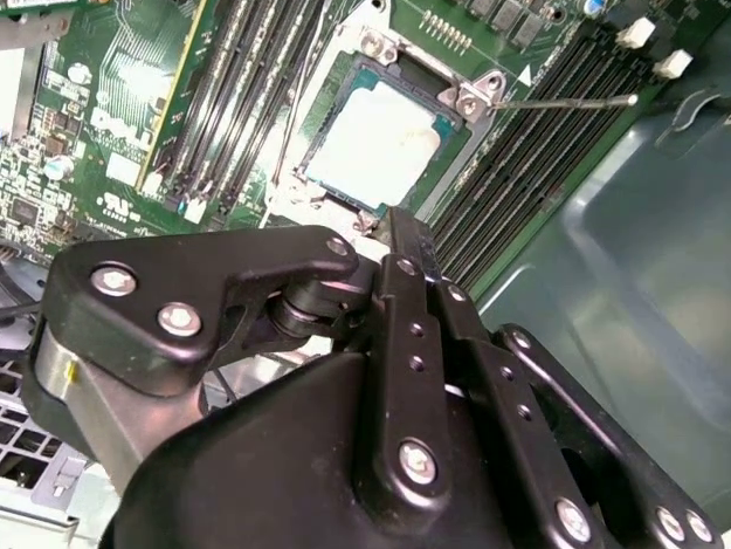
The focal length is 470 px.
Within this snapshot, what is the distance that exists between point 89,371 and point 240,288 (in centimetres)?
3.0

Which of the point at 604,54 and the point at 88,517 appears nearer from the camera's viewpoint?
the point at 604,54

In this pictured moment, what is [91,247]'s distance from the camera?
0.074 meters

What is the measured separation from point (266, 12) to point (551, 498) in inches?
7.13

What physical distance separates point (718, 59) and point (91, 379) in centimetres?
22.6

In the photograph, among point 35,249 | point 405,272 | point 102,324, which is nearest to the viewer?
point 102,324

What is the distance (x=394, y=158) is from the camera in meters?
0.199

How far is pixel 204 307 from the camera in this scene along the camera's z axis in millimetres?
76

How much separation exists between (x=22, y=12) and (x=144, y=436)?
134mm

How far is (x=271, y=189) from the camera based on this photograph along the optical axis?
21.3 centimetres

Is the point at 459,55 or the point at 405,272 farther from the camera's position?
the point at 459,55

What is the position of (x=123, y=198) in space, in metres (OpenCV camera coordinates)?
(-0.115, -0.036, 0.218)

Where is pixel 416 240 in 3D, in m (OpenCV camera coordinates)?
(0.016, -0.011, 0.147)

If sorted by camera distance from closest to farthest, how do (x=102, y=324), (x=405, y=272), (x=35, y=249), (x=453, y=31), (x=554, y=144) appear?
1. (x=102, y=324)
2. (x=405, y=272)
3. (x=453, y=31)
4. (x=554, y=144)
5. (x=35, y=249)

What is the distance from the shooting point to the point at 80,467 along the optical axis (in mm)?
236

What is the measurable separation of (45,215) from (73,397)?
19.2 cm

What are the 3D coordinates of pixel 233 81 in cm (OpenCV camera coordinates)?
(-5.3, -7.8, 18.6)

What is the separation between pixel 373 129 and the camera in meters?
0.192

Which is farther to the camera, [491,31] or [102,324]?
[491,31]

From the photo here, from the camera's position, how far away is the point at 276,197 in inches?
8.41

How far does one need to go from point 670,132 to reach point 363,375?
0.578 feet

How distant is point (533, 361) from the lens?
0.111 m

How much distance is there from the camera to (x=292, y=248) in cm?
10.4
